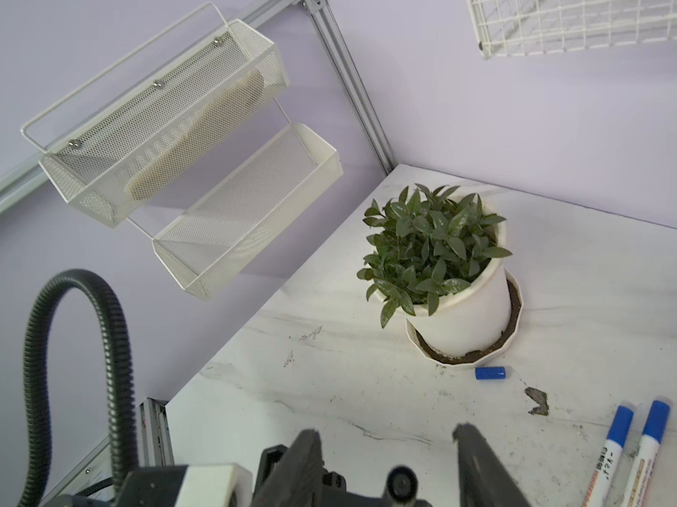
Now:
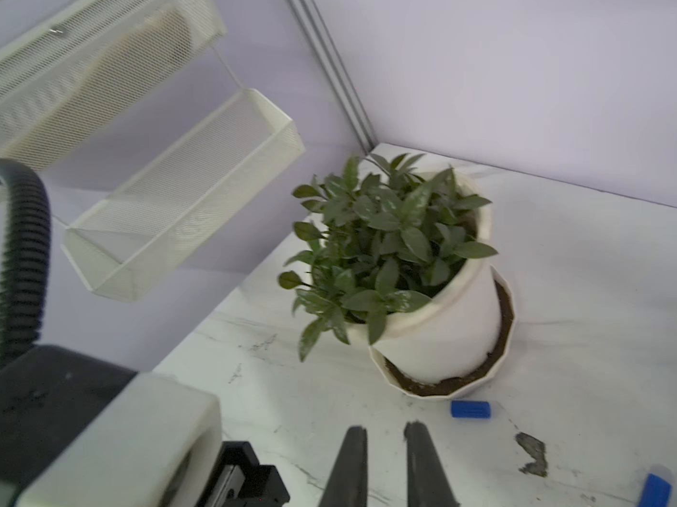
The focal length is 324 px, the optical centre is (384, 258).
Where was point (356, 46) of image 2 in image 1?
[384, 86]
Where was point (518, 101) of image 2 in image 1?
[520, 137]
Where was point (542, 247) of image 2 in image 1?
[542, 251]
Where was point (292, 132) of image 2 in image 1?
[335, 160]
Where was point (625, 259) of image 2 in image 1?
[605, 260]
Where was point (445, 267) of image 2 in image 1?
[476, 264]
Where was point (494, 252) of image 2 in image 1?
[509, 253]
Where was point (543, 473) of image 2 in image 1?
[545, 413]
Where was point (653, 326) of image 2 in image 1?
[624, 308]
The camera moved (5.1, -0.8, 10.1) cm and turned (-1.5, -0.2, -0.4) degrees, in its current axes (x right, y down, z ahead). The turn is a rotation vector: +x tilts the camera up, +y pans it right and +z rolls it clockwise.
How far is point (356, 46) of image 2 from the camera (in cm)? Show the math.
Match in image 1: (384, 86)
Lens distortion: small, but non-square pixels can throw off triangulation
Depth by eye ≈ 54.6 cm
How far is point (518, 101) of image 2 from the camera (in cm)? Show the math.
Match in image 1: (520, 137)
Lens distortion: small, but non-square pixels can throw off triangulation
Depth by eye ≈ 38.6 cm
